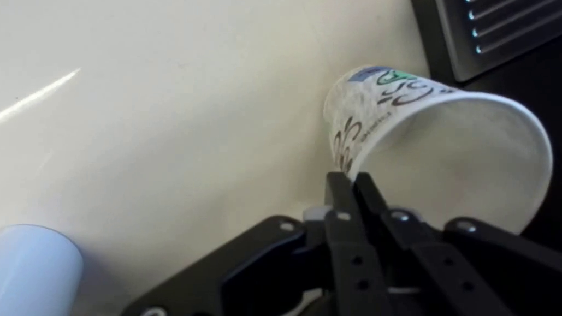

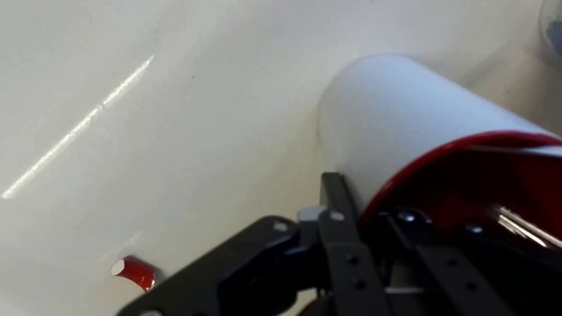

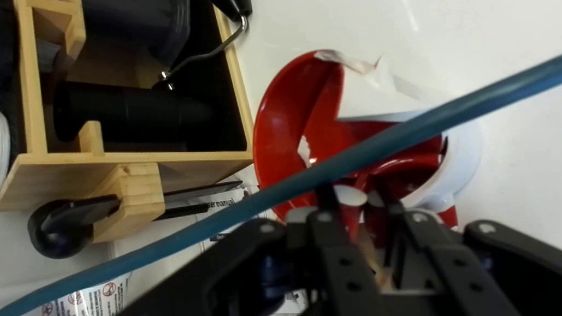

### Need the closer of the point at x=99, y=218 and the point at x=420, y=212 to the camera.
Should be the point at x=420, y=212.

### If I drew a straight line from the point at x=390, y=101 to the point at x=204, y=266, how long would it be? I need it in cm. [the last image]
Looks like 10.7 centimetres.

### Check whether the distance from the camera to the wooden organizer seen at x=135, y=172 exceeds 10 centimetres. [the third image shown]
yes

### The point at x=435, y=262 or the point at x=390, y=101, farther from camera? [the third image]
My answer is the point at x=390, y=101.

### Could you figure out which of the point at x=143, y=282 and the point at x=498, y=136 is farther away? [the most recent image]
The point at x=143, y=282 is further away.

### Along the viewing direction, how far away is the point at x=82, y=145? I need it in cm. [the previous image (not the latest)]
Estimated at 23.9 centimetres.

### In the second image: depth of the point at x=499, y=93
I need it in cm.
Depth: 24.7 centimetres.

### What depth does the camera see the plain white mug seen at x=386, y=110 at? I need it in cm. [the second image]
Roughly 16.0 centimetres from the viewpoint.

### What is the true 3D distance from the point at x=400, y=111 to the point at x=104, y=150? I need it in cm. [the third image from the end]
Estimated: 20.6 centimetres.

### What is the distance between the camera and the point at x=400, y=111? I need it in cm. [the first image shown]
Close to 16.1 centimetres.

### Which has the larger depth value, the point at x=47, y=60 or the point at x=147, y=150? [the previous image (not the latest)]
Farther: the point at x=147, y=150

